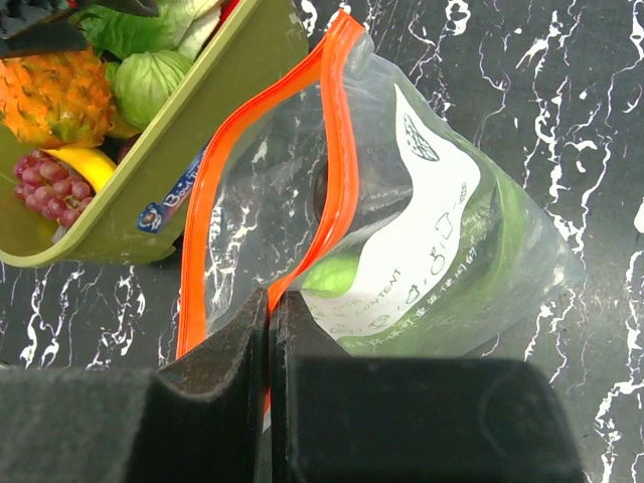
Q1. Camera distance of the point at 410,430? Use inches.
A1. Approximately 1.2 inches

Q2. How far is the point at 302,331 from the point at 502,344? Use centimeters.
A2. Approximately 34.1 centimeters

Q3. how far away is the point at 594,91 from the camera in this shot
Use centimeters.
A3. Approximately 40.8 centimeters

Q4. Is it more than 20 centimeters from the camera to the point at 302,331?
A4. No

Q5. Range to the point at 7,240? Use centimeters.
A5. Approximately 38.5 centimeters

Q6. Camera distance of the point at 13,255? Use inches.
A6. Approximately 14.5 inches

